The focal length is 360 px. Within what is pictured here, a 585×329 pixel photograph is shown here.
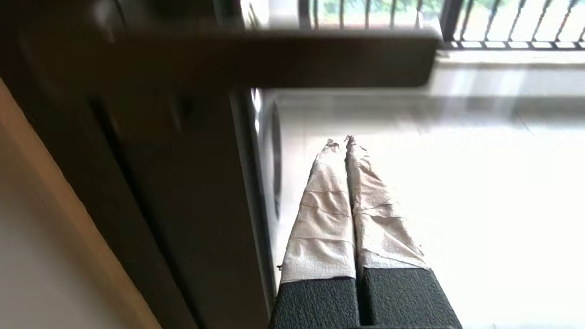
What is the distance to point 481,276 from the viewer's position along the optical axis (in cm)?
143.7

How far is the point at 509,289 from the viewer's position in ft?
4.523

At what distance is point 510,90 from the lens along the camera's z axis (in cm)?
248.6

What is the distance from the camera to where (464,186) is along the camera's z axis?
1.875 m

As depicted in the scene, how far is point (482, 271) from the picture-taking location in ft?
4.776
